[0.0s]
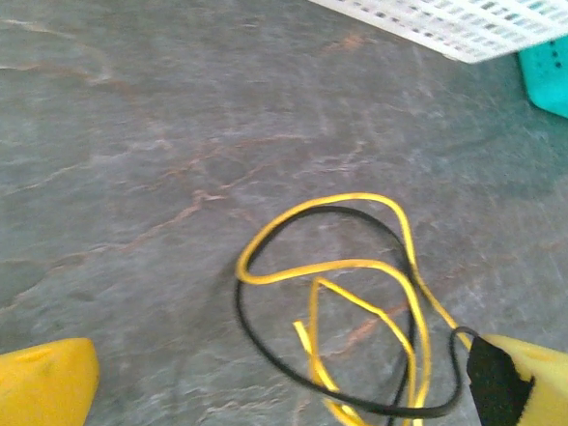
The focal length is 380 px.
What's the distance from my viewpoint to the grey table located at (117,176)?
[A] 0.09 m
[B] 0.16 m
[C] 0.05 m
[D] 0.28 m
[B]
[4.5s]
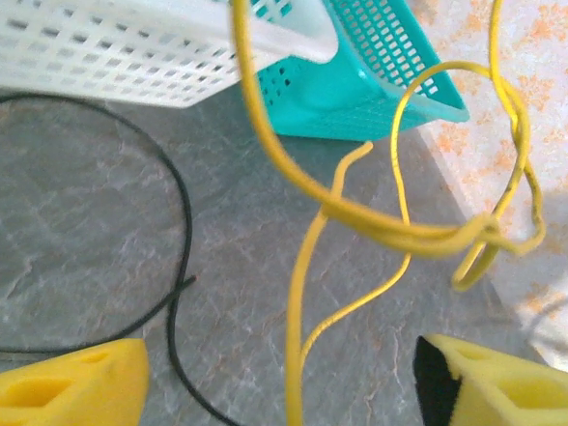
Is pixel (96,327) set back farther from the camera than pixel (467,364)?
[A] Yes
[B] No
[A]
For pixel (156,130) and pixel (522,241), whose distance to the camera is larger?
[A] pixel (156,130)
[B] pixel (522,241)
[B]
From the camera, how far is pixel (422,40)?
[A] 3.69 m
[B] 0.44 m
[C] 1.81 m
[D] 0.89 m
[B]
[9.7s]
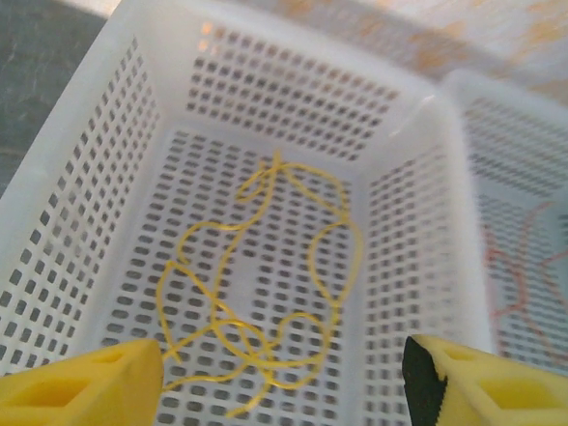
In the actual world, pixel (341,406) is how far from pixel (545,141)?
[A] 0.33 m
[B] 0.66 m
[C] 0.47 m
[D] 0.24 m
[A]
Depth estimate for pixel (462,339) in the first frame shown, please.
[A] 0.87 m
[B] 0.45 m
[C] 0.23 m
[C]
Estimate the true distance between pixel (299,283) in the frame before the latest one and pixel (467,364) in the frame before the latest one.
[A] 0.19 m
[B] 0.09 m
[A]
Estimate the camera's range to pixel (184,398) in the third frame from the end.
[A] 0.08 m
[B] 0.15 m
[B]
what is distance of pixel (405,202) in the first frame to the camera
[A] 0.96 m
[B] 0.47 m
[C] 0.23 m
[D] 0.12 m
[C]
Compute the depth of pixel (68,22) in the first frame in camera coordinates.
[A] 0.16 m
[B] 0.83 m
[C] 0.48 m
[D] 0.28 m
[A]
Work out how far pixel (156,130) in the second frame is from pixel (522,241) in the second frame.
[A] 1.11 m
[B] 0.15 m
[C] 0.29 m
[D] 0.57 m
[D]
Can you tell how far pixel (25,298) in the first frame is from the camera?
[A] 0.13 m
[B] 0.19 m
[A]
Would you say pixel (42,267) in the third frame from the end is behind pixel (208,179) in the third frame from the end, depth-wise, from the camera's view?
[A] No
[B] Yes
[A]
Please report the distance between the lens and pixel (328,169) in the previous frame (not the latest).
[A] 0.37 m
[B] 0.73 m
[A]
